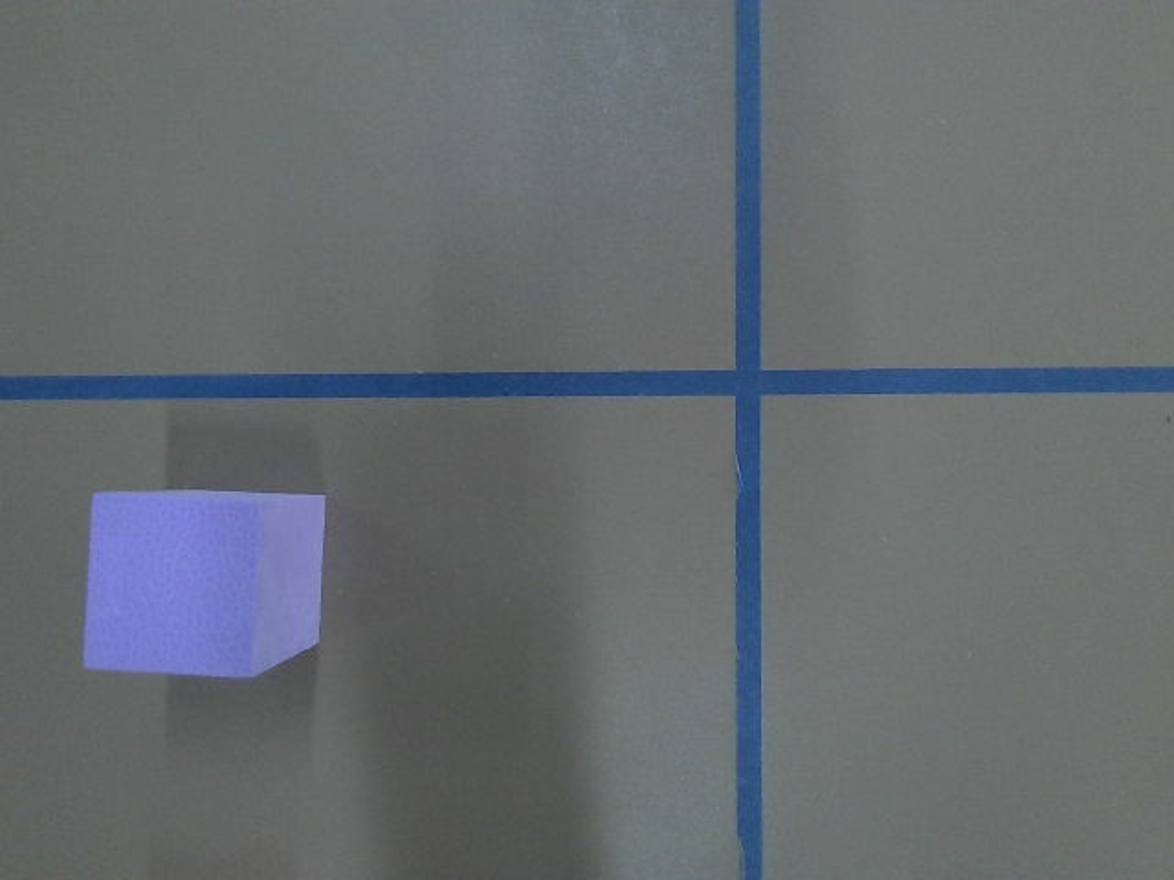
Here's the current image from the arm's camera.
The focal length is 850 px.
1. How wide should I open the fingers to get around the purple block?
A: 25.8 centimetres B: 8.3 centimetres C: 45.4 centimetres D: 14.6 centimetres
B
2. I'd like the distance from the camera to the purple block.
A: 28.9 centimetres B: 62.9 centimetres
A
